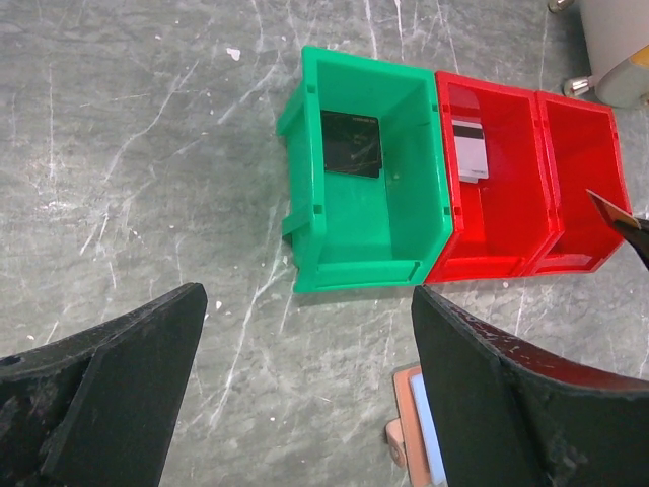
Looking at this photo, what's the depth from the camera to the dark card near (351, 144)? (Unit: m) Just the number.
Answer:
0.378
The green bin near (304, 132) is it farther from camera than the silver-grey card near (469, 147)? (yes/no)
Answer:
No.
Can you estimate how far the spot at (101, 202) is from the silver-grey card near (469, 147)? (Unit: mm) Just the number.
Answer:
350
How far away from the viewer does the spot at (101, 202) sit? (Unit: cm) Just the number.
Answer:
29.6
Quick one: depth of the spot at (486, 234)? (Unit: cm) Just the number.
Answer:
43.3
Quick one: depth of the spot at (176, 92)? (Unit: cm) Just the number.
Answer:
32.9
